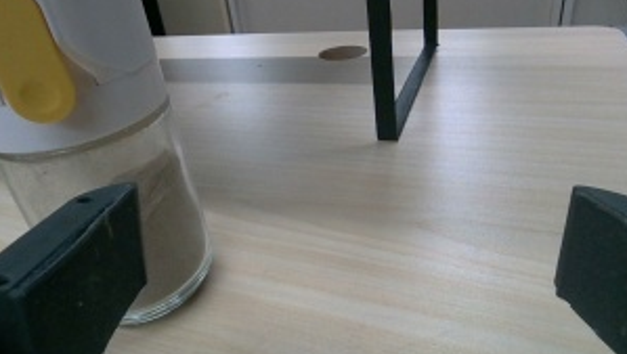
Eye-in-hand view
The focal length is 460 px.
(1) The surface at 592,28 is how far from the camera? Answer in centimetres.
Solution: 52.6
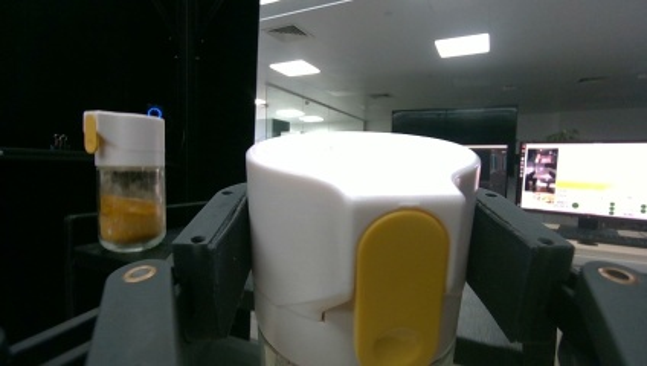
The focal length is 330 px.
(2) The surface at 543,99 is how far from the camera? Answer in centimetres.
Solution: 530.8
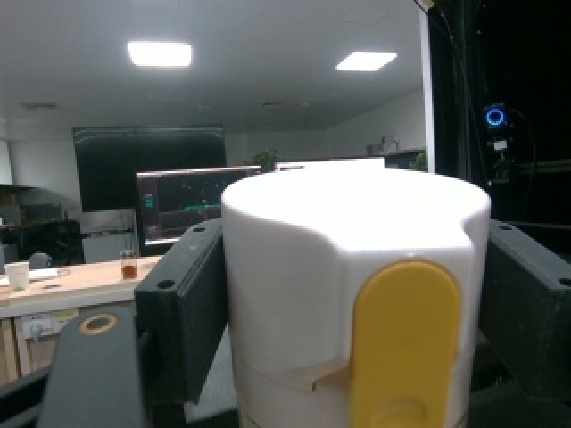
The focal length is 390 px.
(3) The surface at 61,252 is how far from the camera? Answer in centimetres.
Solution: 527.8
